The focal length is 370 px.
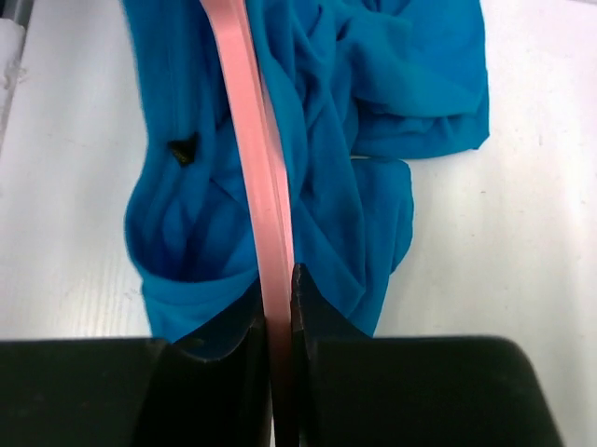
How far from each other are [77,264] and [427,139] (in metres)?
0.27

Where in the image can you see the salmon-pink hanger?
(264, 186)

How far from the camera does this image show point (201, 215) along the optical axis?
224 millimetres

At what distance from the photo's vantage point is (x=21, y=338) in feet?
0.76

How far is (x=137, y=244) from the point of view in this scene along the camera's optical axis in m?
0.20

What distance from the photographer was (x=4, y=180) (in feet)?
0.80

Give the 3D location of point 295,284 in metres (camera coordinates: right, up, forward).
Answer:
(-0.002, -0.018, 0.117)

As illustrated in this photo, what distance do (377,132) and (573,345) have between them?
0.24 m

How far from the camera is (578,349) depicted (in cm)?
30.3

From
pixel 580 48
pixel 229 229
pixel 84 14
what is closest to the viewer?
pixel 229 229

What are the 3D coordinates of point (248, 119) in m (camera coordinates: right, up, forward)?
(-0.013, 0.027, 0.092)

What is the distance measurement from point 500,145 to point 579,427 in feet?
0.78

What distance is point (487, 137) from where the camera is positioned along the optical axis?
30.6 cm

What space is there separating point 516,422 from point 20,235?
0.963ft

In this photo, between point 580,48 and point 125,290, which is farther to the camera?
point 580,48

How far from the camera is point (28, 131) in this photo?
25.2 cm

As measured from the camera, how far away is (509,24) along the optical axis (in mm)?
344

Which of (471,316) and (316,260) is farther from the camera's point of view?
(471,316)
